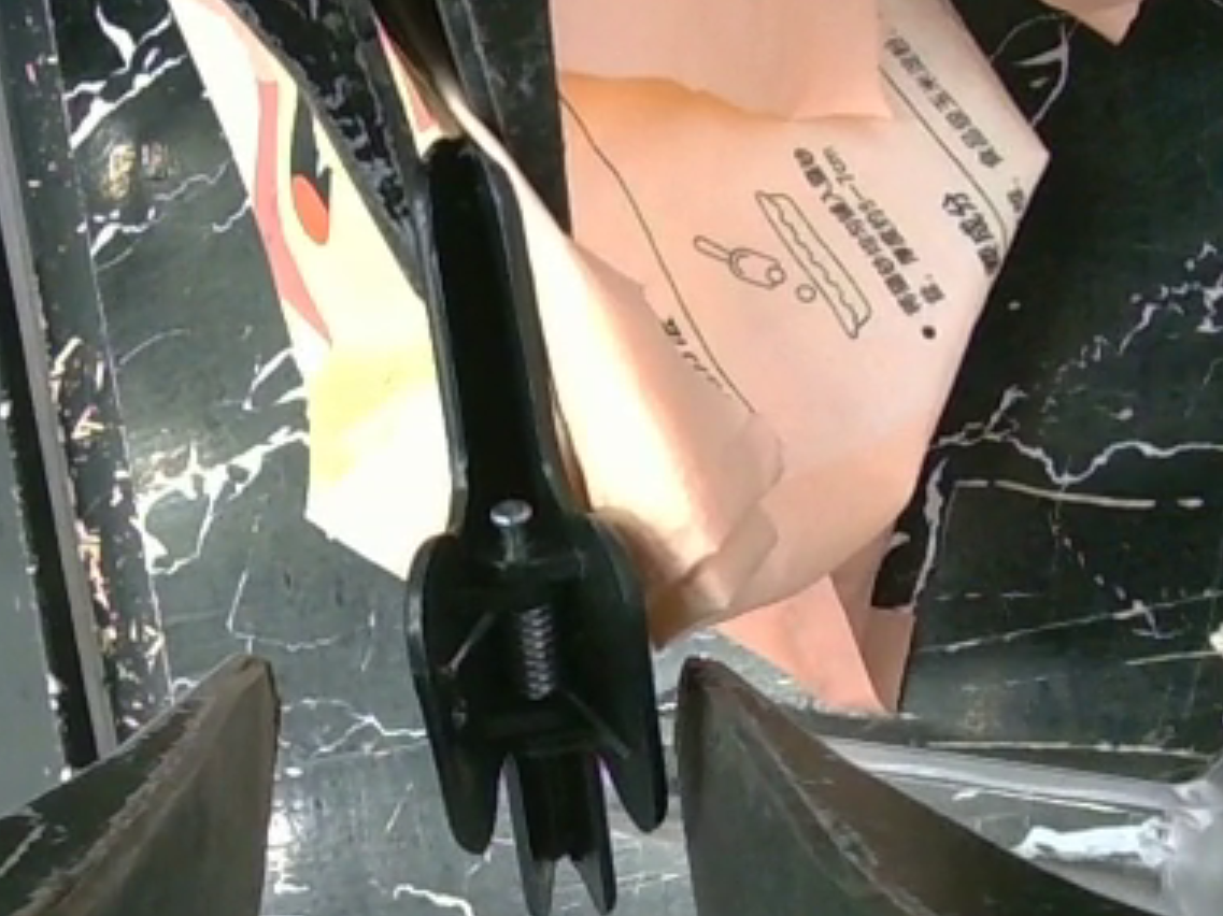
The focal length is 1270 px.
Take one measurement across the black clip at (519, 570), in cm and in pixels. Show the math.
Actual span ≈ 8.6 cm
Opposite edges: (463, 139), (557, 862)
Apparent span = √((557 − 463)² + (862 − 139)²) = 729 px
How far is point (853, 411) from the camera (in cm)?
16.8
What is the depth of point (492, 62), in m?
0.12
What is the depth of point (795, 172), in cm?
17.9
